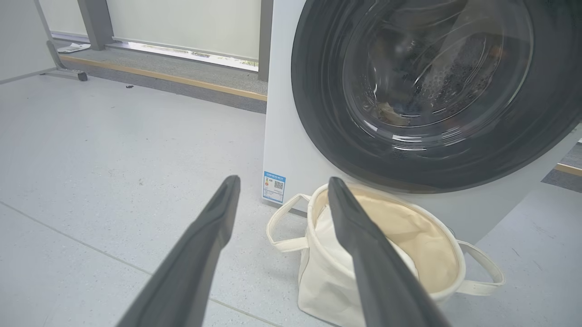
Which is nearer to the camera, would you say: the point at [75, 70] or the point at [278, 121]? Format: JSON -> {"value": "point at [278, 121]"}
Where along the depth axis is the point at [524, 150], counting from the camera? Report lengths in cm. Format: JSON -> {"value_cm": 36.9}
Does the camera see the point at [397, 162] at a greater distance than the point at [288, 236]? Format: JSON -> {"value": false}
